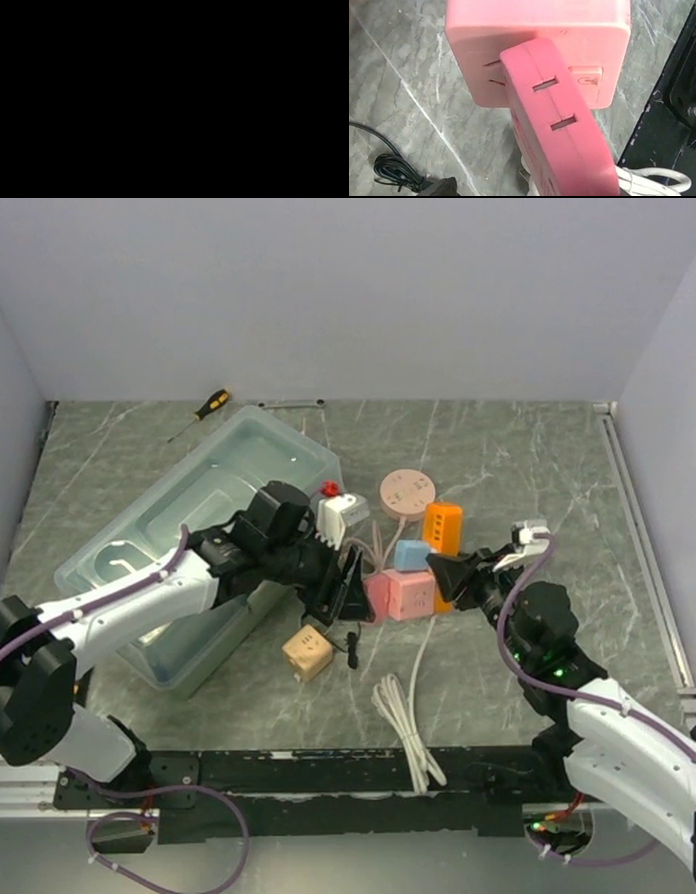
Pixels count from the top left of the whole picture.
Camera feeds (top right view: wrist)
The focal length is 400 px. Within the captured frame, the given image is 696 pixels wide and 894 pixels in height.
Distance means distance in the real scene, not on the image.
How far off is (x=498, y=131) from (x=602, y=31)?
0.617 ft

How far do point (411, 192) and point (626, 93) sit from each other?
8.30 inches

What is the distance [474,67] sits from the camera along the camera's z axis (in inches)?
5.41

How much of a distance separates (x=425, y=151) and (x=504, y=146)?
0.195ft

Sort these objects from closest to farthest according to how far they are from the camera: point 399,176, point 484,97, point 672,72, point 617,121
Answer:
1. point 484,97
2. point 399,176
3. point 617,121
4. point 672,72

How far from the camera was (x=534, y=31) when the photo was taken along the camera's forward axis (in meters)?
0.121

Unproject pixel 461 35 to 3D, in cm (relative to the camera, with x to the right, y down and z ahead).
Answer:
(-1.8, -1.9, 12.5)

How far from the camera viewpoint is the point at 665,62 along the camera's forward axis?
0.397 m

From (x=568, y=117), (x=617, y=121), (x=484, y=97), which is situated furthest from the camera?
(x=617, y=121)

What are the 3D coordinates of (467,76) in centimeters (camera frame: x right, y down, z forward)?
(-1.9, -0.7, 14.2)

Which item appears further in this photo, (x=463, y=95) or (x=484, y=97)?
(x=463, y=95)

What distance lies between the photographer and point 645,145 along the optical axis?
0.376 m

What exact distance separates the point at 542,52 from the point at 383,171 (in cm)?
16.9

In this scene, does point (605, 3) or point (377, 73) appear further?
point (377, 73)

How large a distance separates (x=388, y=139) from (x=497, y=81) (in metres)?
0.142

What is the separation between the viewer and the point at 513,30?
121 millimetres

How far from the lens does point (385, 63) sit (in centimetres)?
26.1

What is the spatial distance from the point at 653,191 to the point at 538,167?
0.245m

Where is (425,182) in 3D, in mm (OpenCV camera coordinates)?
(-63, 55, 258)

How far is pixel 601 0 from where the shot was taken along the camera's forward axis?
0.398ft

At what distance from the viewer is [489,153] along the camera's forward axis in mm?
293

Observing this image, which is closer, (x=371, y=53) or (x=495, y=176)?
(x=371, y=53)

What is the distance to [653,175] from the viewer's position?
0.364 metres
